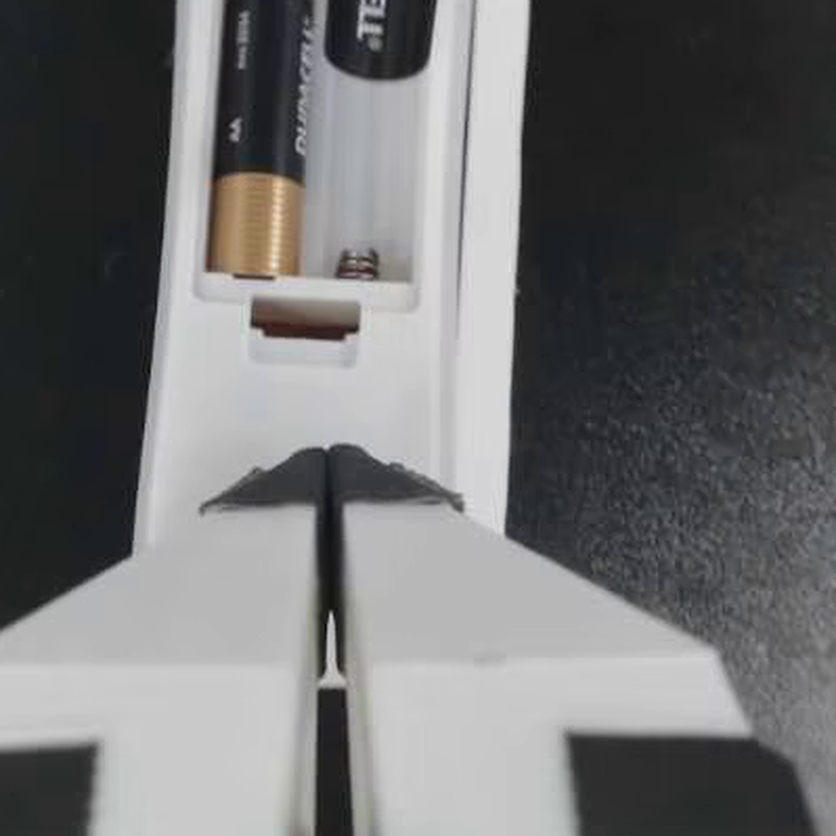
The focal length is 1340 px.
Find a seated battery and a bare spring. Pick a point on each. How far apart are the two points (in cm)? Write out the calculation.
Seated battery: pixel (267, 128), depth ≈ 19.2 cm
Bare spring: pixel (357, 258), depth ≈ 19.5 cm
Offset across the image ≈ 2.2 cm
Depth offset = 19.5 - 19.2 = 0.3 cm
Total distance = √(offset across the image² + depth offset²) = √(2.2² + 0.3²) = 2.2 cm
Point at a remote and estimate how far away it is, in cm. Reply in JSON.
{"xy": [491, 237], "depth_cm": 21.1}
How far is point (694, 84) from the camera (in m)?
0.229
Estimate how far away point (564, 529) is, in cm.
21.6
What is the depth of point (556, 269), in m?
0.223
